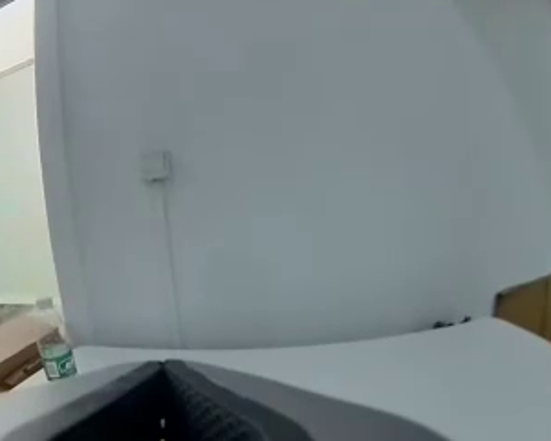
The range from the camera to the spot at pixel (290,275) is seventy-six centimetres.
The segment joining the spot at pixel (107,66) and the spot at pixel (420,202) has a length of ninety-eight centimetres.
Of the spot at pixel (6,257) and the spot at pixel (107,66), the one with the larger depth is the spot at pixel (6,257).
